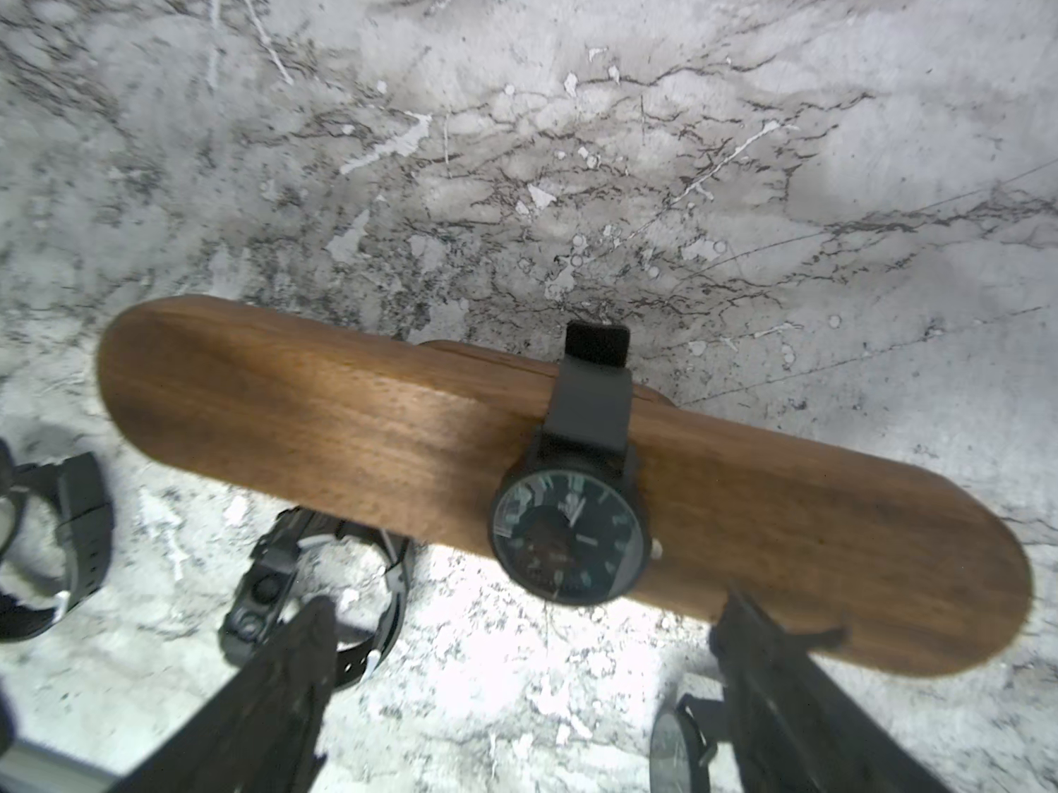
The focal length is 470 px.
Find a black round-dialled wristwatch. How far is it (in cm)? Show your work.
Pixel: (569, 518)
Endpoints: (507, 471), (636, 457)
Size in the image = √((636 − 507)² + (471 − 457)²) = 130 px
Physical size ≈ 3.2 cm
Depth = focal length × physical size / size in the image = 470 × 3.2 / 130 = 11.6 cm
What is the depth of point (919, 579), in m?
0.115
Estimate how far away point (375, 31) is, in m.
0.220
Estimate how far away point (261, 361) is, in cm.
13.1
